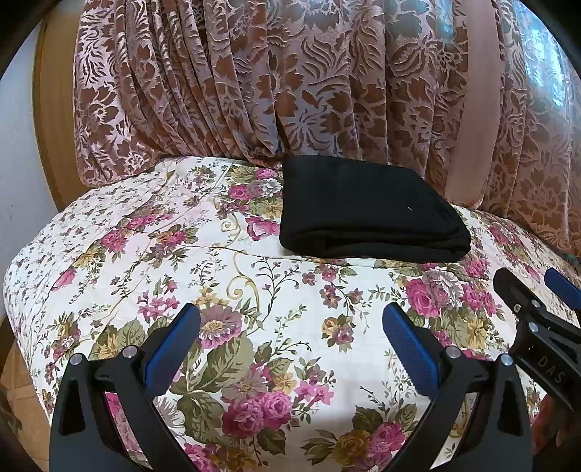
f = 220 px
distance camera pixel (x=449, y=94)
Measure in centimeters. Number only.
32.4
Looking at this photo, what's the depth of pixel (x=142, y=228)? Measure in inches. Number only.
13.0
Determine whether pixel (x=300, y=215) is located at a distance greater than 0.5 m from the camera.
No
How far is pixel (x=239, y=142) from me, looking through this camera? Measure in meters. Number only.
0.465
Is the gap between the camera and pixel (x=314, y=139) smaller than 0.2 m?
No
